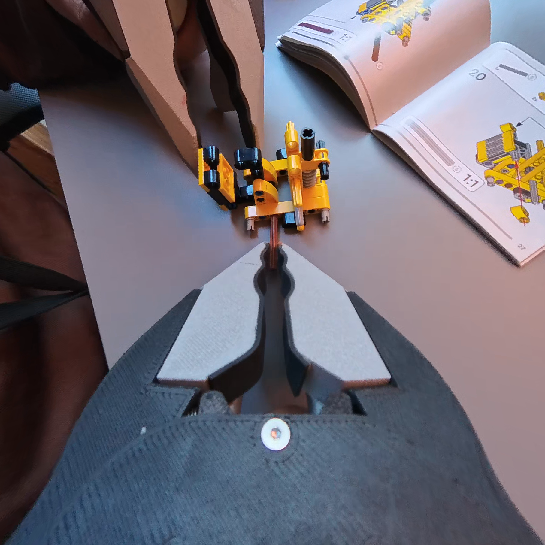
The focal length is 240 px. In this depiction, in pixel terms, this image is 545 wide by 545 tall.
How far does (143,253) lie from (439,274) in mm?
192

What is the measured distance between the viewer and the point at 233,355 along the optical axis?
0.071 meters

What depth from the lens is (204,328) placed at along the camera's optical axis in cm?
7.9

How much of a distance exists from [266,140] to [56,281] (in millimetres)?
191

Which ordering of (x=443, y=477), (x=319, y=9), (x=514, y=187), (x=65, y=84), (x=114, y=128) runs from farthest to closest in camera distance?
(x=65, y=84) > (x=114, y=128) > (x=319, y=9) > (x=514, y=187) > (x=443, y=477)

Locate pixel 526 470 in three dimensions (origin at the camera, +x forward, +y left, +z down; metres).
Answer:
(0.111, -0.115, 0.090)

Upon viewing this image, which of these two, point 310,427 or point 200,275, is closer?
point 310,427

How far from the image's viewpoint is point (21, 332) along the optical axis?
17.1 centimetres

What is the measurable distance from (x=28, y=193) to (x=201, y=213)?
17.7cm

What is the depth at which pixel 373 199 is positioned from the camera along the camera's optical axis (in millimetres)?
153

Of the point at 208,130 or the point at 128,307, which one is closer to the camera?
the point at 128,307

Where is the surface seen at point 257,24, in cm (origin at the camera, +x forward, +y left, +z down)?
(14.1, 0.9, -14.7)

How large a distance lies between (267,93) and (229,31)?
0.057 metres

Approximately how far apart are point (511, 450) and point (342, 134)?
198 millimetres

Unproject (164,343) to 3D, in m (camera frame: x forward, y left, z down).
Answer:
(0.075, 0.033, 0.022)

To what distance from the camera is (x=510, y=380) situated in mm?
119

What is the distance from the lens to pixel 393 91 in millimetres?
157

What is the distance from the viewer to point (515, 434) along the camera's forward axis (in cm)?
11.4

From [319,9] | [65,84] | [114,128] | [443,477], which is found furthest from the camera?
[65,84]

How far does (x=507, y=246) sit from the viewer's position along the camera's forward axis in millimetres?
131

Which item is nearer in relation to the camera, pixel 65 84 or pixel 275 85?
pixel 275 85

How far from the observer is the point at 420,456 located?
47mm

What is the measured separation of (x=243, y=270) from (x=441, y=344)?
0.367ft
